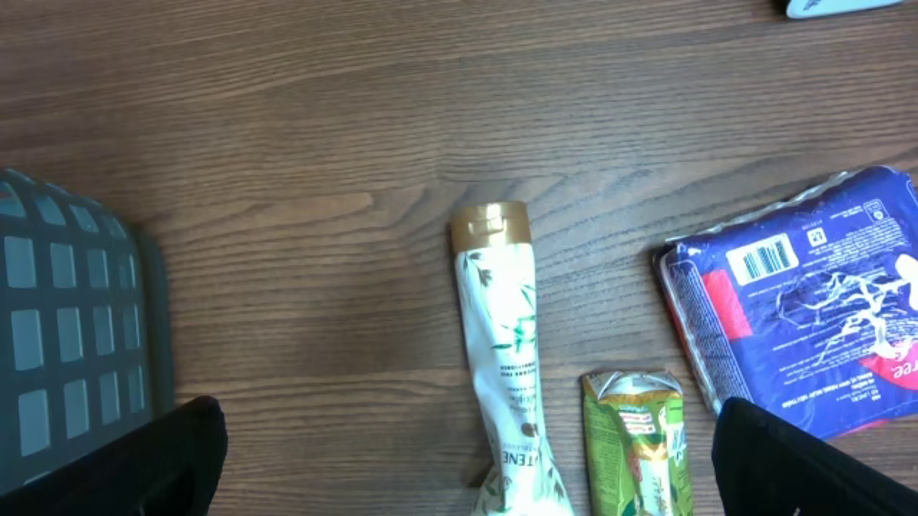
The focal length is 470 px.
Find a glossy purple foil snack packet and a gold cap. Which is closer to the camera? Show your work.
Glossy purple foil snack packet: pixel (789, 281), depth ≈ 24.3 cm
Gold cap: pixel (492, 224), depth ≈ 26.7 cm
Depths: 24.3 < 26.7
Closer to the camera: glossy purple foil snack packet
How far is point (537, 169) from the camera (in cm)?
31.4
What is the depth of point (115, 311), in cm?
26.4
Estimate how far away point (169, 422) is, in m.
0.080
